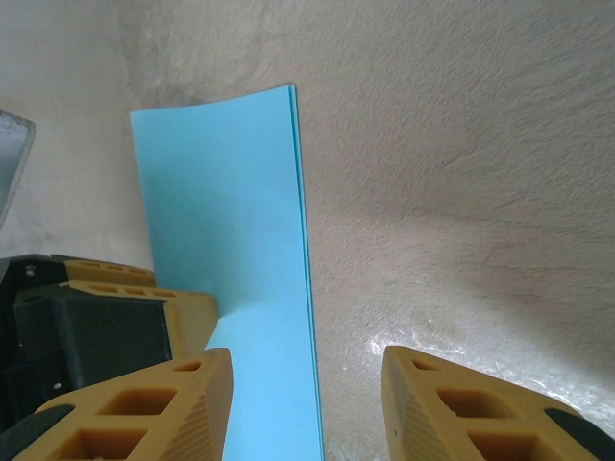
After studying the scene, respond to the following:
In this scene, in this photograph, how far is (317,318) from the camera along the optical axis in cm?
14.8

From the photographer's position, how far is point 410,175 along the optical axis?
0.111m

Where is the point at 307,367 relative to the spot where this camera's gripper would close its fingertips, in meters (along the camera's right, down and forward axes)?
(0.000, 0.024, 0.064)

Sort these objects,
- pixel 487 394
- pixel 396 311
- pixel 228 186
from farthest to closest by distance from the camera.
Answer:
pixel 228 186 > pixel 396 311 > pixel 487 394

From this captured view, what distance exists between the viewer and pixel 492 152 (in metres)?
0.095

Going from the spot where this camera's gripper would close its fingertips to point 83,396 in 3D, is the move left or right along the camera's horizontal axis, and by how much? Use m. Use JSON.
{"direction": "left", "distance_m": 0.041}

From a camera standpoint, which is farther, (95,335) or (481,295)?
(95,335)

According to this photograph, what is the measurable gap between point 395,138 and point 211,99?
0.089 metres

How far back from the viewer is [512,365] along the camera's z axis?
0.337 ft

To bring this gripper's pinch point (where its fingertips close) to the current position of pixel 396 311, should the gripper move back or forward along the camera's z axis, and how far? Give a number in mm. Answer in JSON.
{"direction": "forward", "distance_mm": 30}

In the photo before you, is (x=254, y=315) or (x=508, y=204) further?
(x=254, y=315)

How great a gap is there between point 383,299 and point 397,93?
0.065 m

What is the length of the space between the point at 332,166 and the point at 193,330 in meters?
0.090

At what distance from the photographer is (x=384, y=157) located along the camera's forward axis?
115 millimetres

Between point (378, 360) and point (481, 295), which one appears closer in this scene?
point (481, 295)

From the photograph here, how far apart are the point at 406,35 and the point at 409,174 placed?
3.8 cm

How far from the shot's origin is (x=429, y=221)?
11.0 centimetres

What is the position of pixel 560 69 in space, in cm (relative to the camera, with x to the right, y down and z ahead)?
(5.6, -3.5, 8.3)

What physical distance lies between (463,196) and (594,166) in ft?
0.095

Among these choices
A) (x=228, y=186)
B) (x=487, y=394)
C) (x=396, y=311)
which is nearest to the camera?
(x=487, y=394)

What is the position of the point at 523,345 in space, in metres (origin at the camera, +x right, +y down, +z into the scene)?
(0.058, 0.031, 0.100)

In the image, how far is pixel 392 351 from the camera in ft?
0.286

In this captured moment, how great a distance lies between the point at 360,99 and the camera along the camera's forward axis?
4.57 inches

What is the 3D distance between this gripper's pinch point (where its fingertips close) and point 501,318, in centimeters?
5.4

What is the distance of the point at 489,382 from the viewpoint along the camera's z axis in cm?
7.2

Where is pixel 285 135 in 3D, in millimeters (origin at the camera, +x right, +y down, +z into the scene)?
(-7, -34, 139)

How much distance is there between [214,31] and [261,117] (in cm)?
4.3
